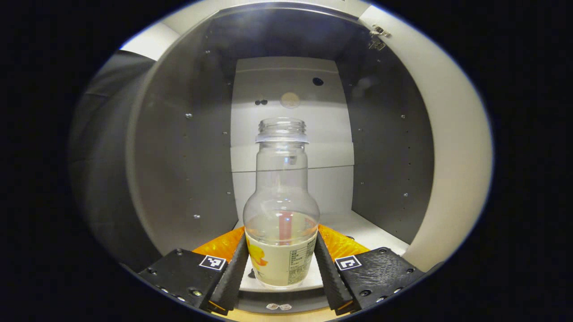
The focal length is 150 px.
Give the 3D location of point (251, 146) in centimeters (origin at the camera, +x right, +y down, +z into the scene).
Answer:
(-8.4, -4.5, 34.5)

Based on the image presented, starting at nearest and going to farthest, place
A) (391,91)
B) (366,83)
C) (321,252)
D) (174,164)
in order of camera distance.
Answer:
(321,252)
(174,164)
(391,91)
(366,83)

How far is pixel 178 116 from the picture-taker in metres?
0.14

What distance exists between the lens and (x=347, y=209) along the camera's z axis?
0.36 metres

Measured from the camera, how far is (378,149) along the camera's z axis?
0.829ft

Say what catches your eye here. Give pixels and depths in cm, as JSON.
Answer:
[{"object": "cabinet", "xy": [179, 147], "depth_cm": 14.7}, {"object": "upright bottle", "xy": [281, 210], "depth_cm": 9.2}]

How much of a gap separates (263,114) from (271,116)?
0.02 metres

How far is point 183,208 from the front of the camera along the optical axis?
144 millimetres

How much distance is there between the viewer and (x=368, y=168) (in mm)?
290

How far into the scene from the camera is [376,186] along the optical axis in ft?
0.85

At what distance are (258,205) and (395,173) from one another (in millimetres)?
242

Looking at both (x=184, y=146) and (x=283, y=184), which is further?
(x=184, y=146)

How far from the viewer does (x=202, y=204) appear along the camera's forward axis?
19.5cm

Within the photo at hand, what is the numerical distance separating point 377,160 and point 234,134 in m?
0.35

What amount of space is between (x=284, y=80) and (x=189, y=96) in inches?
11.46

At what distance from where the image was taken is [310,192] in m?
0.35

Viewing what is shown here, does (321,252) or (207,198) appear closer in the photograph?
(321,252)

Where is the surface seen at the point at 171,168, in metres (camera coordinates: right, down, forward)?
(-0.136, 0.008, 0.130)
